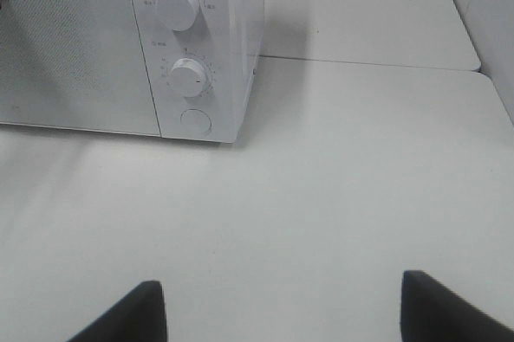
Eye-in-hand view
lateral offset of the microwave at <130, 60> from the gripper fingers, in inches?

left by 5.7in

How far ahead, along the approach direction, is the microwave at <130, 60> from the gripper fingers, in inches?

14.7in

